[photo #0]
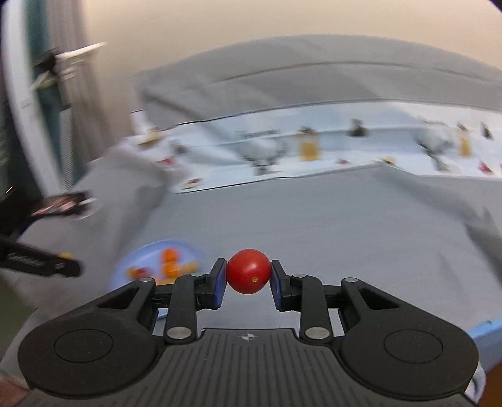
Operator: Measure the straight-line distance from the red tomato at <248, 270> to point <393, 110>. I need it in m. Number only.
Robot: 0.741
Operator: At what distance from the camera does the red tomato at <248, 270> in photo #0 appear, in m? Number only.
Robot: 0.127
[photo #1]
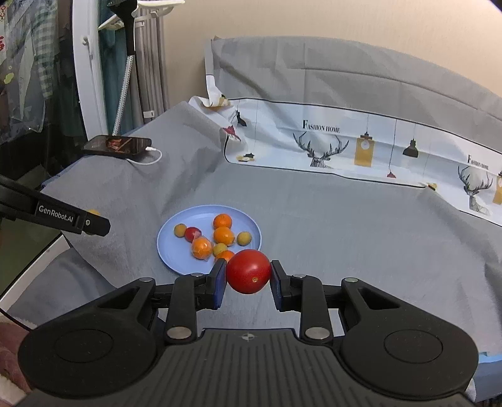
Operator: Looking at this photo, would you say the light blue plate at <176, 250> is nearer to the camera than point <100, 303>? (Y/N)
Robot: N.
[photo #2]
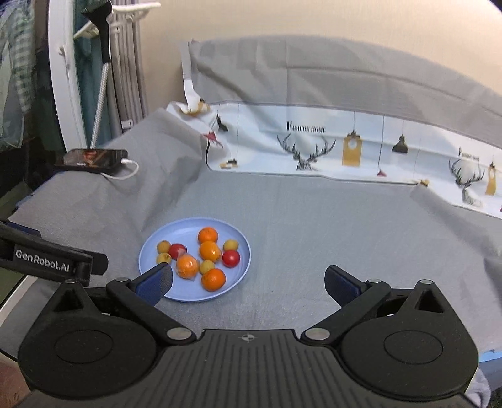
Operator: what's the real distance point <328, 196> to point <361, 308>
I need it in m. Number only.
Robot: 0.548
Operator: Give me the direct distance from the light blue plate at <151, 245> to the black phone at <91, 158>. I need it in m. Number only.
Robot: 0.215
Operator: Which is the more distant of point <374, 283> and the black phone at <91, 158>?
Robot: black phone at <91, 158>
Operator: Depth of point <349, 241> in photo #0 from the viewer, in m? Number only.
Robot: 0.441
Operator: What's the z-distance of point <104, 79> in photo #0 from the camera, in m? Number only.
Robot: 0.879
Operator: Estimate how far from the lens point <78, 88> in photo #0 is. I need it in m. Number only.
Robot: 0.697
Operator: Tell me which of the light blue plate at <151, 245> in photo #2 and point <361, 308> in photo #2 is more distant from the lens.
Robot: light blue plate at <151, 245> in photo #2
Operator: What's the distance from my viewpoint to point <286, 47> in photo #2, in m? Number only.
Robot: 0.616
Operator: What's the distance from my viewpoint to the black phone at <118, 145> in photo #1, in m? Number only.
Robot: 0.432
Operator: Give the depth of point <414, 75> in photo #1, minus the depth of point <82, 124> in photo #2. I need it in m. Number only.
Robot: -0.323
